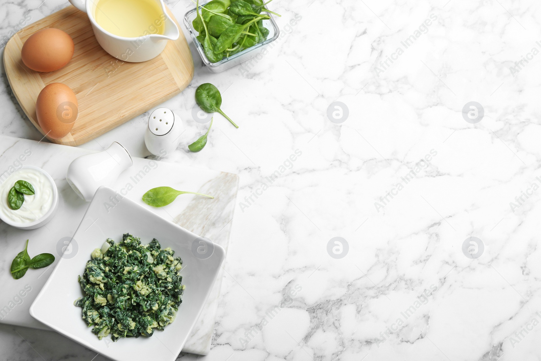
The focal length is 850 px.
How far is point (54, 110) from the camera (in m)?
0.98
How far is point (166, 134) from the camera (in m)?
0.99
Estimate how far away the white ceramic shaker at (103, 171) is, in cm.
98.2
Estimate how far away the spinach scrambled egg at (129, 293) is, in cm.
96.4
